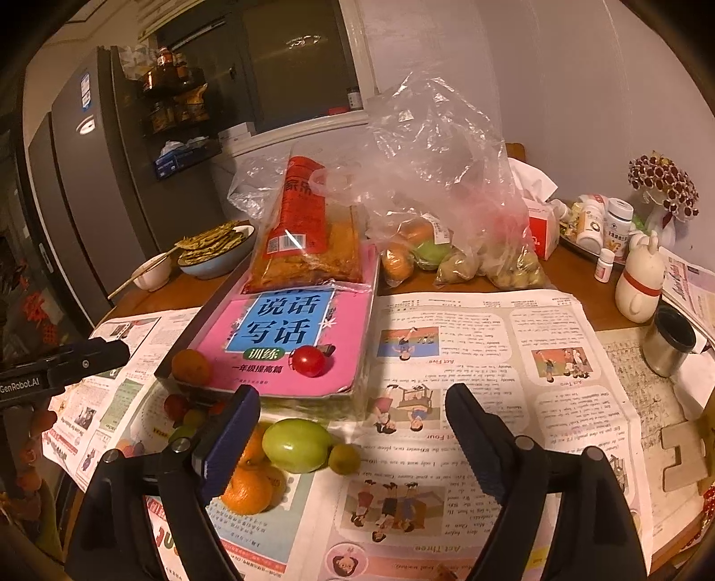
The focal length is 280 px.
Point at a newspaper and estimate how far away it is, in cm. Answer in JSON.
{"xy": [527, 351], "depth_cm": 23.0}
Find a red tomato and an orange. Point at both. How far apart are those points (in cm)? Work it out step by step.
Red tomato: pixel (309, 359), depth ~ 23.2 cm
Orange: pixel (249, 491), depth ~ 14.4 cm
Gap in the image plane ~ 8.3 cm
Depth gap = 23.2 - 14.4 = 8.8 cm
Straight-line distance = sqrt(gap in the image plane**2 + depth gap**2) = sqrt(8.3**2 + 8.8**2) = 12.1 cm
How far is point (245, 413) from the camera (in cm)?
9.5
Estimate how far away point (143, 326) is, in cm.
40.2
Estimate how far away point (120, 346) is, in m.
0.136
